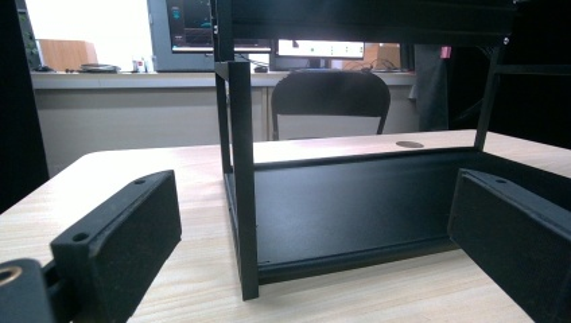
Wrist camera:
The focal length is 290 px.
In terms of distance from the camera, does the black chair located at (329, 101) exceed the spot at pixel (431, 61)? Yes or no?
No

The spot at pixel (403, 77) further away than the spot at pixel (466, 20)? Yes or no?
Yes

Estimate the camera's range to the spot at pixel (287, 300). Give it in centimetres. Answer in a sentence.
The spot at pixel (287, 300) appears at a camera distance of 18cm.

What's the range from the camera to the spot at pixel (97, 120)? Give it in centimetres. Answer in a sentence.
From the lens, the spot at pixel (97, 120) is about 137cm away.

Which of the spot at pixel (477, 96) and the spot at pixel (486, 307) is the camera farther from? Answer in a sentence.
Between the spot at pixel (477, 96) and the spot at pixel (486, 307), the more distant from the lens is the spot at pixel (477, 96).

